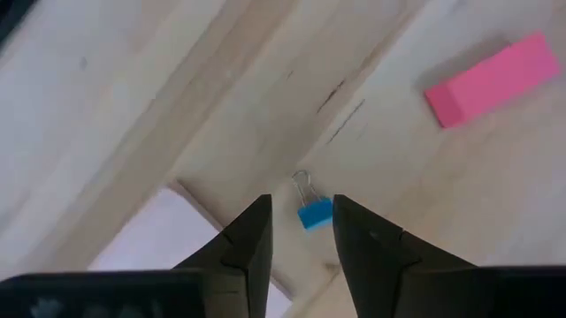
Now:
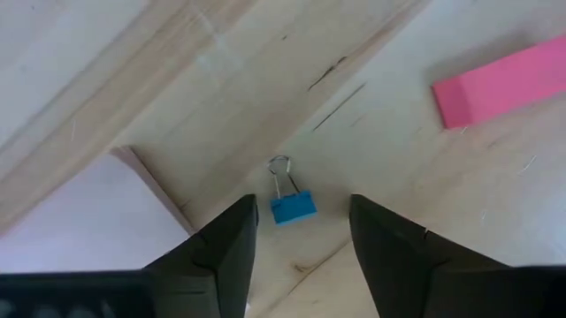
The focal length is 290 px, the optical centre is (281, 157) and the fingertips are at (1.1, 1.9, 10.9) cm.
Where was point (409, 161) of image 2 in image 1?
[413, 161]
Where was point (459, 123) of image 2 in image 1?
[452, 123]
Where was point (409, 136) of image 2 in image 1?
[410, 139]
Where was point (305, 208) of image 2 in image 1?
[325, 213]
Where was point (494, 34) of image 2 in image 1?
[474, 39]
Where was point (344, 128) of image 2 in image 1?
[352, 140]
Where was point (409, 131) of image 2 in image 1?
[409, 134]
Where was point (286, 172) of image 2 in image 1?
[308, 184]
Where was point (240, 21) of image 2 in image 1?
[252, 66]
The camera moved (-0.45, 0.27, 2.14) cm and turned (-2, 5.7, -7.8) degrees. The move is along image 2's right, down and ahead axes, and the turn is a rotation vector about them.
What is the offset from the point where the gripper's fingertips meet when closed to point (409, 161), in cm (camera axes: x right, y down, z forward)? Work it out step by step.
Same point in image 1: (413, 161)
Lens distortion: small
Without the rotation = (413, 161) rotated by (2, -5.7, 7.8) degrees = (379, 166)
Parallax in x = 379 − 409 = -30 px
Pixels from centre = 379 − 281 = 98 px
Depth = (focal length × move right − pixels from centre × move ahead) / parallax = (290 × (-0.45) − 98 × 2.14) / (-30) = (-130.5 − 209.72) / (-30) = -340.22 / (-30) = 11.3 cm
Right of the camera = (x − centre x) × depth / focal length = (409 − 281) × 11.3 / 290 = 5.0 cm
Down from the camera = (y − centre y) × depth / focal length = (161 − 157) × 11.3 / 290 = 0.2 cm
Offset = (right, down, depth) − fingertips = (5.0, 0.2, 11.3) − (1.1, 1.9, 10.9) = (3.9, -1.7, 0.4) cm
Between the fingers? maybe
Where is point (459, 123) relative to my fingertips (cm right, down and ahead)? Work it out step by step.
Same point in image 1: (452, 123)
Lens distortion: small
Without the rotation = (452, 123) rotated by (2, -5.7, 7.8) degrees = (419, 135)
Parallax in x = 419 − 459 = -40 px
Pixels from centre = 419 − 281 = 138 px
Depth = (focal length × move right − pixels from centre × move ahead) / parallax = (290 × (-0.45) − 138 × 2.14) / (-40) = (-130.5 − 295.32) / (-40) = -425.82 / (-40) = 10.6 cm
Right of the camera = (x − centre x) × depth / focal length = (459 − 281) × 10.6 / 290 = 6.5 cm
Down from the camera = (y − centre y) × depth / focal length = (123 − 157) × 10.6 / 290 = -1.2 cm
Offset = (right, down, depth) − fingertips = (6.5, -1.2, 10.6) − (1.1, 1.9, 10.9) = (5.4, -3.1, -0.3) cm
Between the fingers? no
